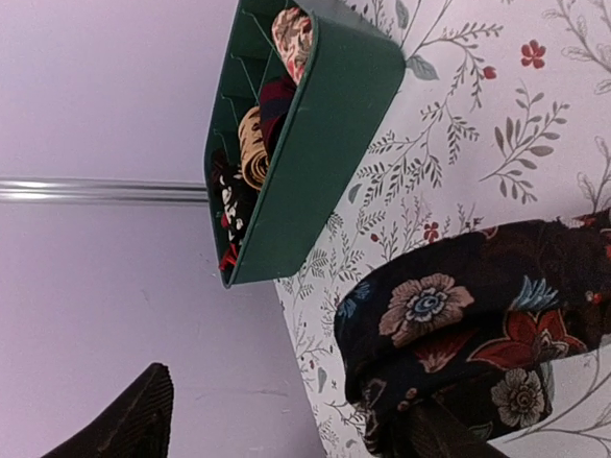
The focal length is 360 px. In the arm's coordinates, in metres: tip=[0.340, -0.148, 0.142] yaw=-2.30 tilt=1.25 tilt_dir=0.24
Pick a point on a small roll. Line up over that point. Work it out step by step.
Small roll: at (252, 149)
Where the gripper would land: (528, 314)
Offset right in the image ≈ -0.195 m
Offset up in the image ≈ 0.125 m
Image right, in the arm's axes = (cos(yaw), sin(yaw)) = (cos(-2.30), sin(-2.30)) = (-0.666, -0.746)
Image up, in the arm's axes = (-sin(yaw), cos(yaw)) = (0.746, -0.666)
Move = offset right · image right + offset up · image up = -0.195 · (-0.666, -0.746) + 0.125 · (0.746, -0.666) = (0.223, 0.062) m
Target = tip + move = (0.340, -0.148) + (0.223, 0.062) = (0.563, -0.086) m
Length of the move = √(0.223² + 0.062²) = 0.231 m
Lined up before moving (within 0.02 m)? 0.231 ≥ 0.02, so no
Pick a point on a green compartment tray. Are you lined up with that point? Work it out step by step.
Green compartment tray: at (355, 69)
Where the gripper would land: (528, 314)
Offset right in the image ≈ -0.080 m
Offset up in the image ≈ 0.154 m
Image right, in the arm's axes = (cos(yaw), sin(yaw)) = (cos(-2.30), sin(-2.30)) = (-0.666, -0.746)
Image up, in the arm's axes = (-sin(yaw), cos(yaw)) = (0.746, -0.666)
Move = offset right · image right + offset up · image up = -0.080 · (-0.666, -0.746) + 0.154 · (0.746, -0.666) = (0.168, -0.043) m
Target = tip + move = (0.340, -0.148) + (0.168, -0.043) = (0.508, -0.191) m
Length of the move = √(0.168² + (-0.043)²) = 0.173 m
Lined up (within 0.02 m)? 0.173 ≥ 0.02, so no
